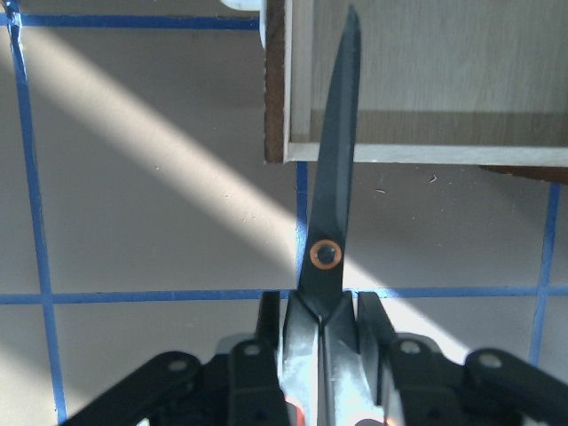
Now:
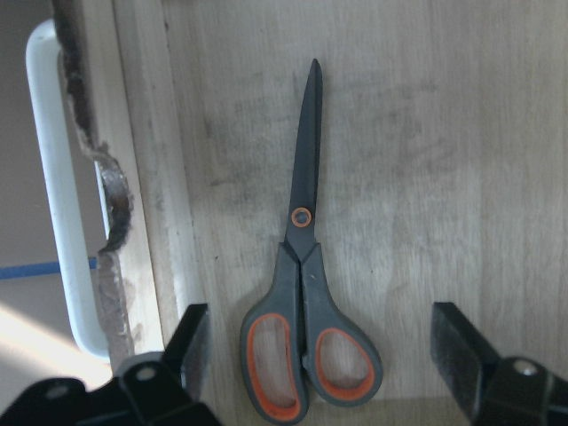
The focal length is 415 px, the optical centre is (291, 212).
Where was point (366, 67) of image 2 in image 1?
out of view
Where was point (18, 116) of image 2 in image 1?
out of view
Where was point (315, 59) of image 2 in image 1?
out of view
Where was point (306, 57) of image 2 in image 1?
out of view
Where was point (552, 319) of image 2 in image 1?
out of view
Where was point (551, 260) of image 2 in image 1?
out of view
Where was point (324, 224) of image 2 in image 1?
out of view
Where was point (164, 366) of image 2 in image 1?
on the gripper
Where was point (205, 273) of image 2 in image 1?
out of view
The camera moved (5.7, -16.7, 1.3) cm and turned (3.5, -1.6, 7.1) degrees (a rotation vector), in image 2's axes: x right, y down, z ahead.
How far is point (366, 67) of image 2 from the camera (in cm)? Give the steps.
Same point in image 1: out of view, so can't triangulate
Estimated depth ~ 21.3 cm
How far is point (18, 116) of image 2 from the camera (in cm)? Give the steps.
Same point in image 1: out of view, so can't triangulate
Estimated depth ~ 32.3 cm
